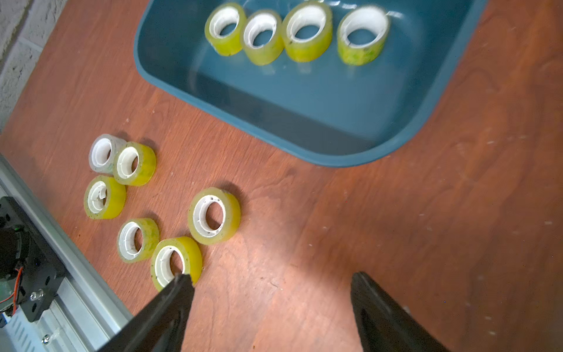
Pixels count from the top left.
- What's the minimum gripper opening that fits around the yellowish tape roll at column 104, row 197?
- That'd be about 5.1 cm.
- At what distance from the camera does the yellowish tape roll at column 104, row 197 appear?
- Its depth is about 24.6 cm.
